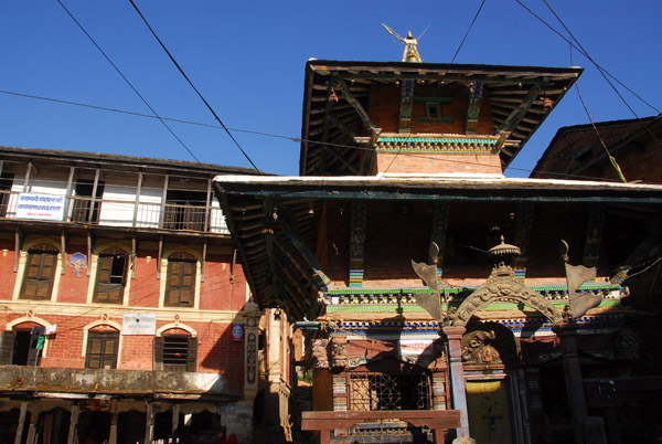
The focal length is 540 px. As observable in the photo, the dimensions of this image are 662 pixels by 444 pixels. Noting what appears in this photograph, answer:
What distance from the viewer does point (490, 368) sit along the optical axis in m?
11.1

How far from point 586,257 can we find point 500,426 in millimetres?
4223

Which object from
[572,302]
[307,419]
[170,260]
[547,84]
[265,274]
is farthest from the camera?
[170,260]

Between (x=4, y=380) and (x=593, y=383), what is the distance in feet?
57.5

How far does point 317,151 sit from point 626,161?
12792 millimetres

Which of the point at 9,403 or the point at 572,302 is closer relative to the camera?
the point at 572,302

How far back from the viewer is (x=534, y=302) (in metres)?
10.3

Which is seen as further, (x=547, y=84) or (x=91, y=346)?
(x=91, y=346)

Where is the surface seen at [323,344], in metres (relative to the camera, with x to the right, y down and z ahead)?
(-0.15, 2.47, 10.89)

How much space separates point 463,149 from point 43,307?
2025 centimetres

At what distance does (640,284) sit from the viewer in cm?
1513

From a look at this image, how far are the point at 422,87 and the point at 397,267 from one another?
5.03 metres

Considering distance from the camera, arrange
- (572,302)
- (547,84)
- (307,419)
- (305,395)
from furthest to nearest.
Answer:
1. (305,395)
2. (547,84)
3. (572,302)
4. (307,419)

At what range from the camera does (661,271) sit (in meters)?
13.6

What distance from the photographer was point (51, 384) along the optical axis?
1738cm

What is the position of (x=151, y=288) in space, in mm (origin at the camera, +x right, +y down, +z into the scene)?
(-8573, 3192, 25703)

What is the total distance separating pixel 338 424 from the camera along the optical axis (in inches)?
323

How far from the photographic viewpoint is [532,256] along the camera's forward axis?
12156 millimetres

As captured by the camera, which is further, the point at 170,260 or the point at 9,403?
the point at 170,260

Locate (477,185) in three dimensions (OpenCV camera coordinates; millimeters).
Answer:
(2826, -714, 10391)

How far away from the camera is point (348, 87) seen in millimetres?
13195

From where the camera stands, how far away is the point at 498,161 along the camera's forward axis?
1376cm

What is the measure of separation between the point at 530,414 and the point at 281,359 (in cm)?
2010
